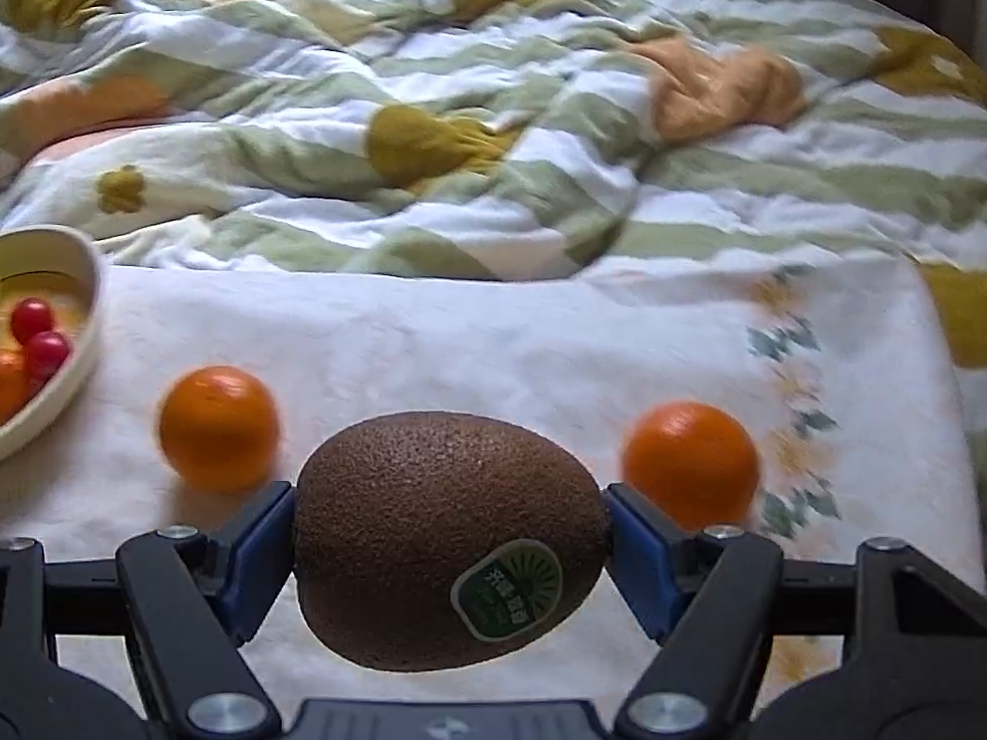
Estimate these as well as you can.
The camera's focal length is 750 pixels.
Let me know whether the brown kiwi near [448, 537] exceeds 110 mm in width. Nope
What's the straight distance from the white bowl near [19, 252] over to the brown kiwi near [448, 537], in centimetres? Best guess: 44.1 cm.
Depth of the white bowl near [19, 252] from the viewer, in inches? Depth: 17.4 in.
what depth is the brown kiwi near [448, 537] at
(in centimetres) Roughly 11.3 cm.
